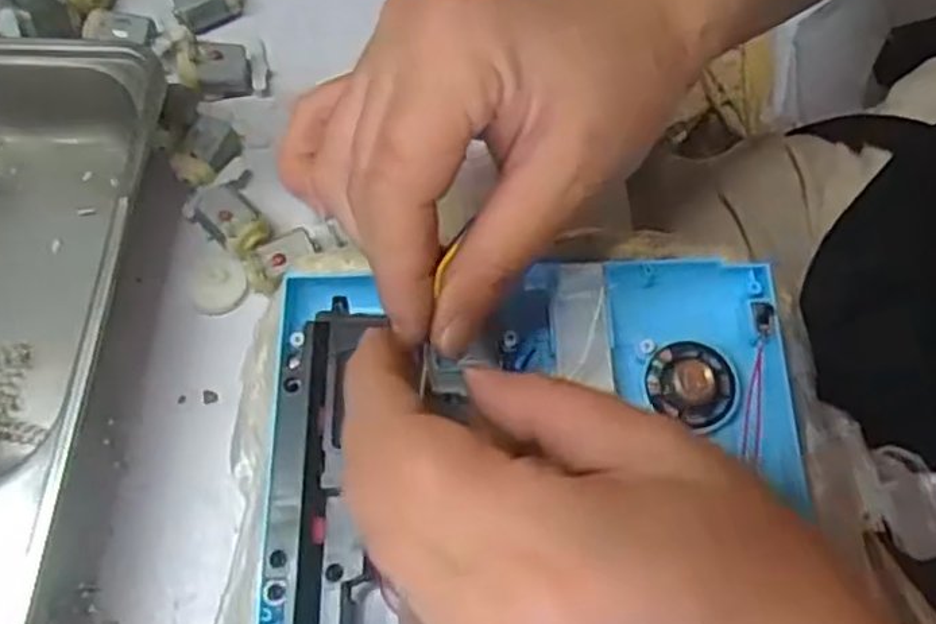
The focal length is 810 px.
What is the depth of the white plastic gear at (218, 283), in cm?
31.3
